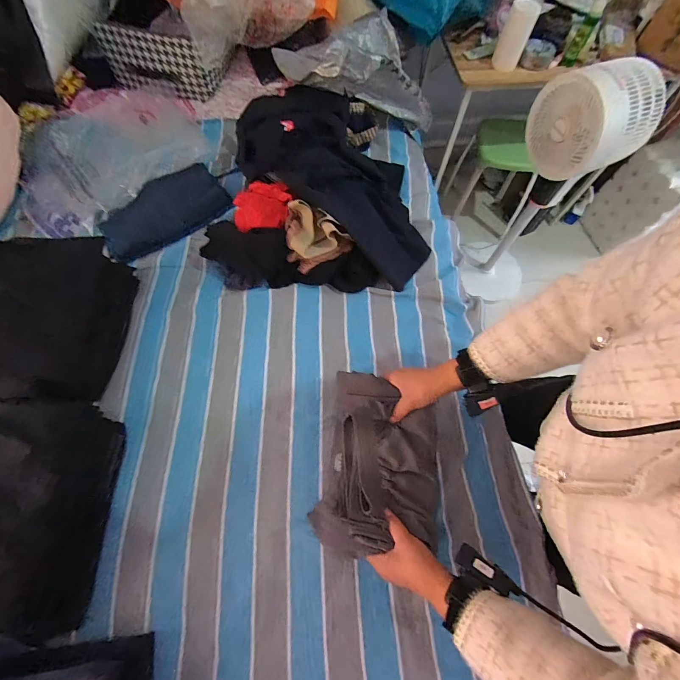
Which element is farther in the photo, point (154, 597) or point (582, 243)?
point (582, 243)

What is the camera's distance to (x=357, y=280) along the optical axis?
27.95 inches

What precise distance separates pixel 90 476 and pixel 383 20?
4.075ft

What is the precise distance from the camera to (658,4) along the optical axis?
103.1 cm

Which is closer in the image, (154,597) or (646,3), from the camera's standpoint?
(154,597)

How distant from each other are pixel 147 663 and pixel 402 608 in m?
0.386

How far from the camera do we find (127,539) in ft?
1.745

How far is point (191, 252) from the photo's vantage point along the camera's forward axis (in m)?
0.759

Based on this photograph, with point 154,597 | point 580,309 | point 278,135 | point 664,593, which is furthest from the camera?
point 278,135

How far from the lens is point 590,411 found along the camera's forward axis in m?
0.288

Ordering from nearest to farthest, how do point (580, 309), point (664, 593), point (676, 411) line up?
point (664, 593), point (676, 411), point (580, 309)

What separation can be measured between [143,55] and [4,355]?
843 millimetres

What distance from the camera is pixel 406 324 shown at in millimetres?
697

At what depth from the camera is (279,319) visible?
702mm

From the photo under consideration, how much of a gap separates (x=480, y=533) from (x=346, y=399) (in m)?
0.317

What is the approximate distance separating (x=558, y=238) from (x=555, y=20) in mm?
912

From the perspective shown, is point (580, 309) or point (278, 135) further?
point (278, 135)

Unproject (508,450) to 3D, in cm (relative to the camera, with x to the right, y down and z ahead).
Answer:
(31.9, 20.9, 62.1)

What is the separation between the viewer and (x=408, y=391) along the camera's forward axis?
546 millimetres

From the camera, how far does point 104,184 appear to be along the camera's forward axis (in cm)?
76.5

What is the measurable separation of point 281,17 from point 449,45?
58.8 centimetres

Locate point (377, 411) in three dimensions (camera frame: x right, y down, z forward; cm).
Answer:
(6.2, 11.8, 54.6)

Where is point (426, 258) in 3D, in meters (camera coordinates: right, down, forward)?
(0.194, -0.182, 0.736)
